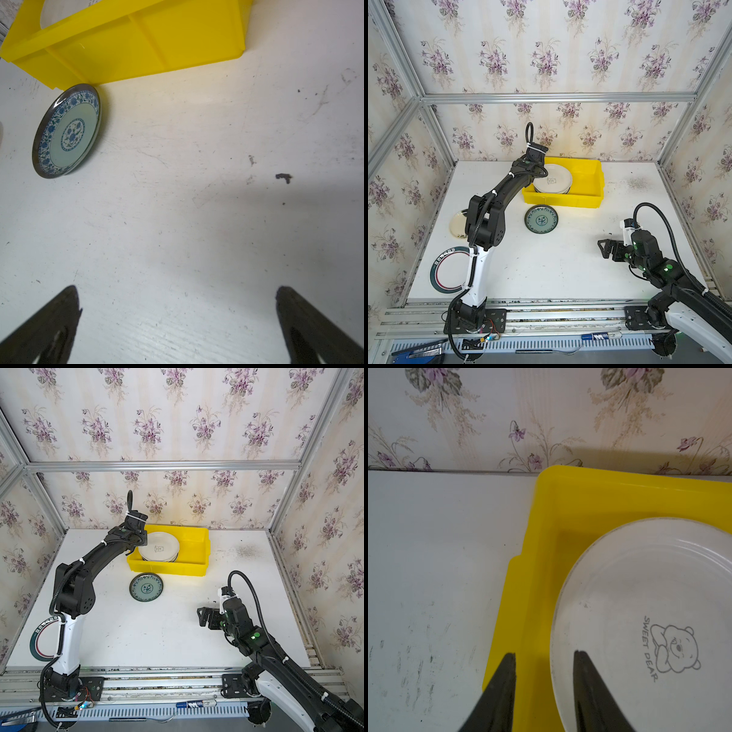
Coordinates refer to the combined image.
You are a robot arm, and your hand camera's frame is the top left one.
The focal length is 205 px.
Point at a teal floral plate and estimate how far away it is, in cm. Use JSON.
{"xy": [66, 131], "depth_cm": 33.5}
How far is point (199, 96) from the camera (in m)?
0.235
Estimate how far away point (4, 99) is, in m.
0.516
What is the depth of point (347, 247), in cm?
14.0
